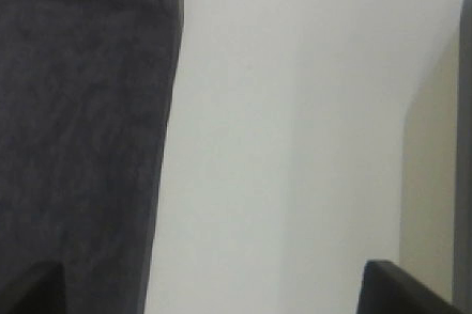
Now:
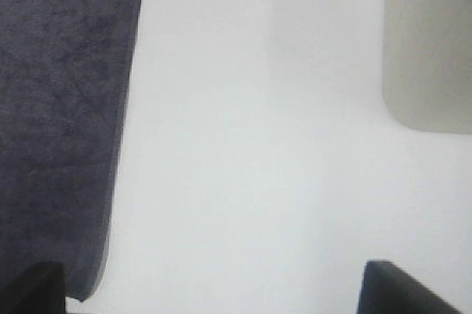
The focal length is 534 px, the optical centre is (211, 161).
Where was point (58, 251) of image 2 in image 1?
out of view
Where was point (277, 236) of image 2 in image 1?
out of view
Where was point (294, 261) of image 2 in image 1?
out of view
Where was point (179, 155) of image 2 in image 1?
out of view
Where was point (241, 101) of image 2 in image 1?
out of view
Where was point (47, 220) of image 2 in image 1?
out of view
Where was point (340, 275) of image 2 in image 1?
out of view
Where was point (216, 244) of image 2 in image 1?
out of view
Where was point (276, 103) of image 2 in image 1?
out of view
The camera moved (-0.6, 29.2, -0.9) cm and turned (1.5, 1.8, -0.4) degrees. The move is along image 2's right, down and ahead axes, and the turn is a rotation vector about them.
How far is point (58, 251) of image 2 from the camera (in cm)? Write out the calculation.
Same point in image 1: out of view, so can't triangulate
Depth by eye ≈ 40.6 cm
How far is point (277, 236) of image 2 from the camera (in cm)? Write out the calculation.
Same point in image 1: out of view, so can't triangulate
Depth by eye ≈ 39.2 cm
